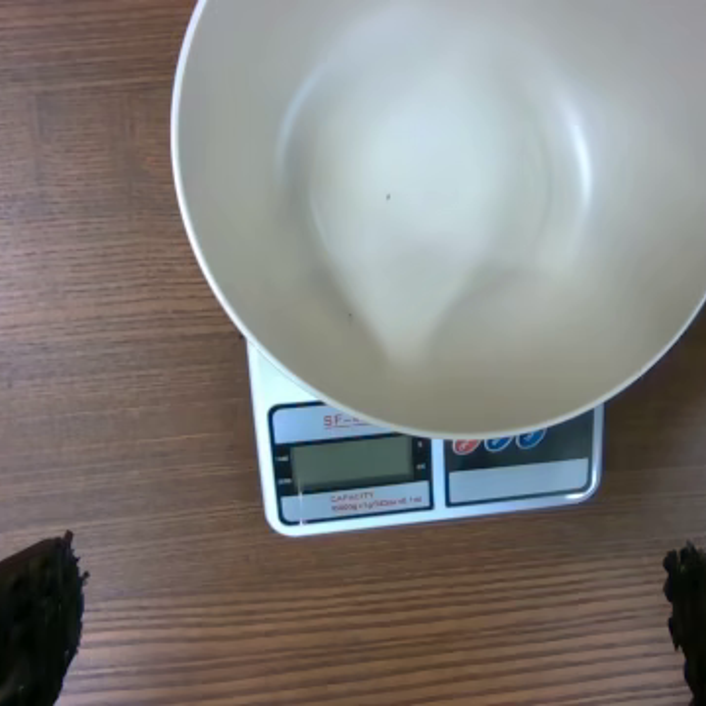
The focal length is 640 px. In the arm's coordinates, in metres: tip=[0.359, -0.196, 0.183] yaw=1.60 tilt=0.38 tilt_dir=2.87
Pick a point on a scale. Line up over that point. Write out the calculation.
Scale: at (353, 477)
Going straight down, the gripper lands at: (341, 386)
Gap right in the image ≈ 0.005 m
Gap up in the image ≈ -0.037 m
Image right, in the arm's axes = (cos(yaw), sin(yaw)) = (cos(1.60), sin(1.60)) = (-0.029, 1.000)
Image up, in the arm's axes = (-sin(yaw), cos(yaw)) = (-1.000, -0.029)
Move = gap right × image right + gap up × image up = 0.005 × (-0.029, 1.000) + (-0.037) × (-1.000, -0.029) = (0.037, 0.006) m
New position = tip + move = (0.359, -0.196) + (0.037, 0.006) = (0.396, -0.190) m
Distance to move = √(0.037² + 0.006²) = 0.037 m
Lined up before moving (within 0.02 m)? 0.037 ≥ 0.02, so no
